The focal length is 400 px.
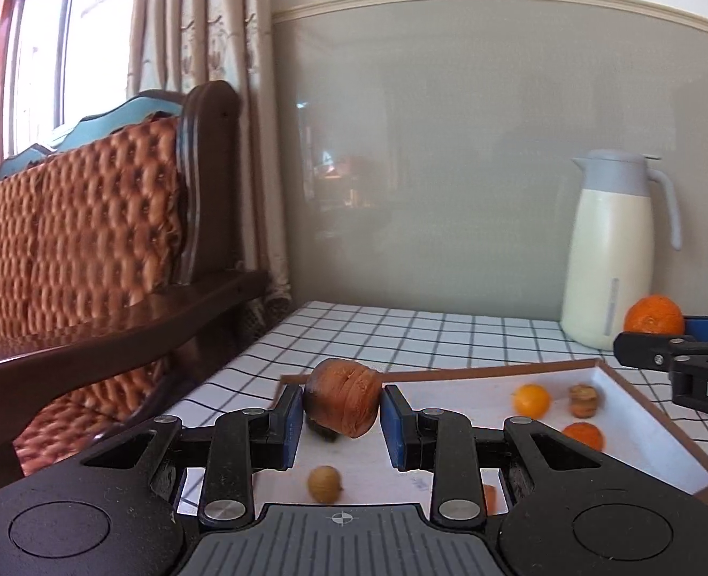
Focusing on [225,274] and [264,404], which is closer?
[264,404]

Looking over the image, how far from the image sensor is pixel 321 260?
2.409 feet

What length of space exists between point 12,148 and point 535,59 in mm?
1936

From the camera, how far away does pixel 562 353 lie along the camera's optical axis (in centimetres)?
48.2

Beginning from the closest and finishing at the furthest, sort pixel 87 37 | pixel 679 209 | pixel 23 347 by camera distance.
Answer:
pixel 23 347
pixel 679 209
pixel 87 37

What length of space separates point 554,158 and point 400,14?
14.03 inches

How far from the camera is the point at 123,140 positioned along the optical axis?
0.602 metres

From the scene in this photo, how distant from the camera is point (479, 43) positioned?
0.549 m

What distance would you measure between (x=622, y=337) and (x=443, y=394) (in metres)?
0.205

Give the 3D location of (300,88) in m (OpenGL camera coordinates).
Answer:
(-0.094, 0.364, -0.662)

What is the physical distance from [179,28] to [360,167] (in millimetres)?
467

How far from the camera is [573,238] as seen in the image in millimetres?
501

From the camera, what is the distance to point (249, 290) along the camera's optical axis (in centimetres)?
62.8

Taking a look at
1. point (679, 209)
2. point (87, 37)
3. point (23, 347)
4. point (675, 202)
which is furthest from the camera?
point (87, 37)

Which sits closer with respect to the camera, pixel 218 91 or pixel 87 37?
pixel 218 91

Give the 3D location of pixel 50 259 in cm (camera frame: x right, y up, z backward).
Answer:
(-64.5, 6.6, -67.4)

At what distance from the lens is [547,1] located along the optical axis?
1.592 ft

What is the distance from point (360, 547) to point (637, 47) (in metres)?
0.767

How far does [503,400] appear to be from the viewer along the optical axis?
365mm

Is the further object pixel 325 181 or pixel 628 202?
pixel 325 181

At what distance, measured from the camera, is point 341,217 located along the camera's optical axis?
0.703 meters

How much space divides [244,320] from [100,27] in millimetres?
1145

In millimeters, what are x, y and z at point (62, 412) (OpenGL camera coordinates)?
(-567, -239, -600)
